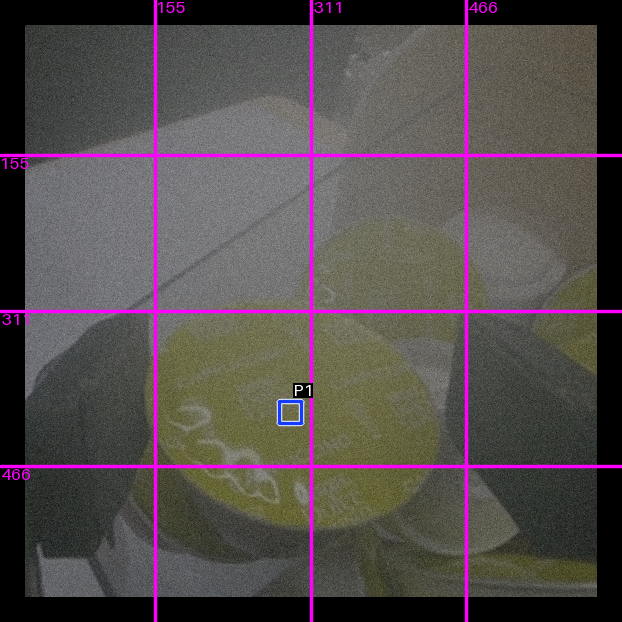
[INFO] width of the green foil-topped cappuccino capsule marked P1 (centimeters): 5
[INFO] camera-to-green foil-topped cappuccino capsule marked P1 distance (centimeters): 8
